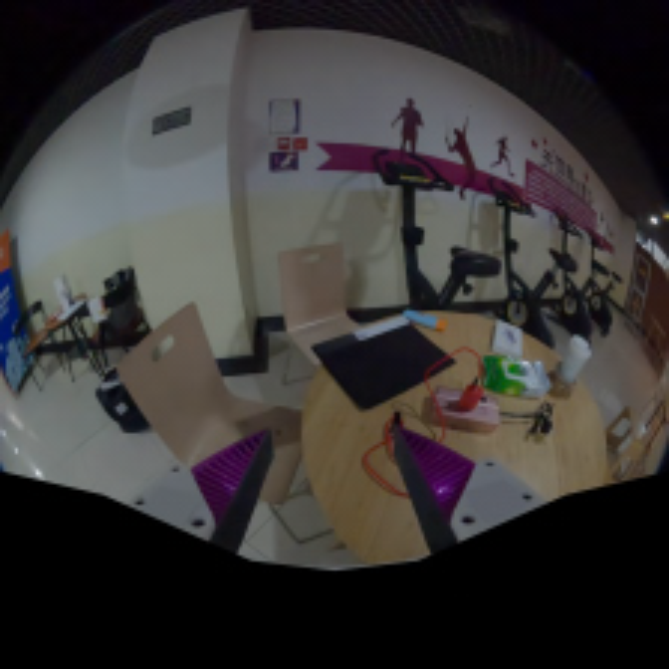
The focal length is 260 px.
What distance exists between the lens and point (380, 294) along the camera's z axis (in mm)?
2270

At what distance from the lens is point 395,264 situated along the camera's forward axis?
213.7 cm

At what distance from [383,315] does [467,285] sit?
3.936ft

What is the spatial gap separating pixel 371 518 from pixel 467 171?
2.474 metres

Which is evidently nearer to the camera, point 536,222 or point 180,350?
point 180,350

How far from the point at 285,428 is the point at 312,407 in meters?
0.439

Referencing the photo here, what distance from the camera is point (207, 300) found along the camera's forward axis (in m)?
1.429

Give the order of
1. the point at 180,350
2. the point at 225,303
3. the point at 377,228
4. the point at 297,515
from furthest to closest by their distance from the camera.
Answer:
the point at 377,228
the point at 225,303
the point at 297,515
the point at 180,350

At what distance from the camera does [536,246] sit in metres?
2.320

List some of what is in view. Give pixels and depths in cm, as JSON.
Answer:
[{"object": "dark laptop", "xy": [383, 365], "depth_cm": 63.9}]

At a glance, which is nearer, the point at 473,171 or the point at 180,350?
the point at 180,350

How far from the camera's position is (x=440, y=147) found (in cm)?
158.9

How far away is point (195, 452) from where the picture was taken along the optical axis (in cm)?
77.0

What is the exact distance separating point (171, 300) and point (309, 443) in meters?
1.369

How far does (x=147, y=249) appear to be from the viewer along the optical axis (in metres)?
1.145

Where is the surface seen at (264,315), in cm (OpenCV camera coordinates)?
(-59.2, -15.5, 213.9)

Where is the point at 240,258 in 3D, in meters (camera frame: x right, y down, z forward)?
(-0.567, -0.452, 1.456)

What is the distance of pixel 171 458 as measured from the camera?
113.6cm
